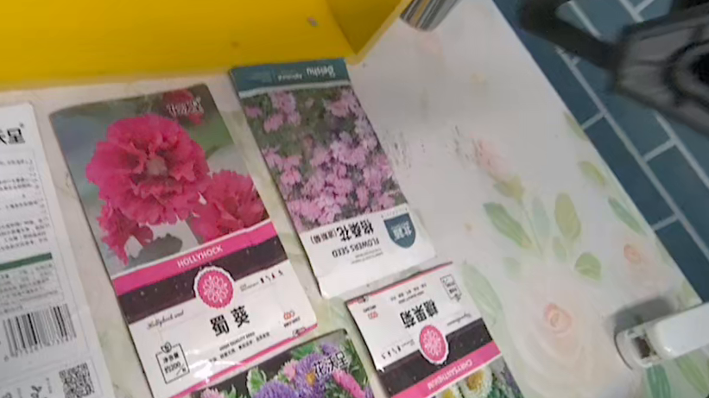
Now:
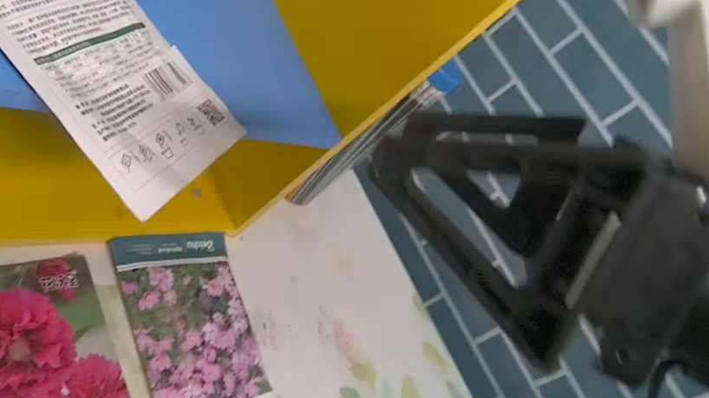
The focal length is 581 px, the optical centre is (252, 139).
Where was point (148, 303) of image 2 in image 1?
[273, 124]
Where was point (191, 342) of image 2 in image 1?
[319, 158]
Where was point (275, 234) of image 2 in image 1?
[399, 58]
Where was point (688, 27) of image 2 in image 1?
moved
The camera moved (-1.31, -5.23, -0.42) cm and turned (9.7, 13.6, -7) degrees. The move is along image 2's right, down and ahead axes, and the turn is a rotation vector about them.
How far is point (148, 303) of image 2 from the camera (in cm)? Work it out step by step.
Match in image 1: (273, 124)
Lens distortion: small, but non-square pixels can throw off triangulation
Estimated depth: about 41.9 cm
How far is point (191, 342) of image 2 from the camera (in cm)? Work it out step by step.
Match in image 1: (319, 158)
Lens distortion: small, but non-square pixels can throw off triangulation
Estimated depth: about 42.3 cm
